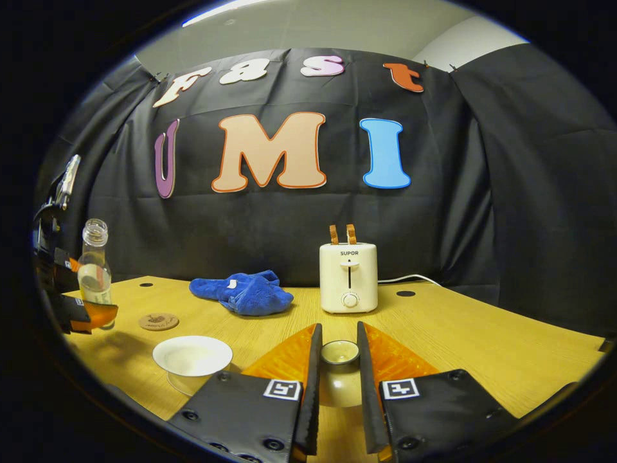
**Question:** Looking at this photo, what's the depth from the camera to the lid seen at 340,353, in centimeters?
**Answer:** It's roughly 10.3 cm from the lens.

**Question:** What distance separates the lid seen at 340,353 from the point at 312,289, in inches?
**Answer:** I'd say 23.7 in.

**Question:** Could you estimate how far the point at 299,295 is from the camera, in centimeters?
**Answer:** About 61.5 cm from the camera.

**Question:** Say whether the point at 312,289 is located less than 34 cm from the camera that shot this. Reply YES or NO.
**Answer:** NO.

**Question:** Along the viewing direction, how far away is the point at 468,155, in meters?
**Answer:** Around 0.547 m.

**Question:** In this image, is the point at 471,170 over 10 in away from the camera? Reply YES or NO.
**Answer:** YES.

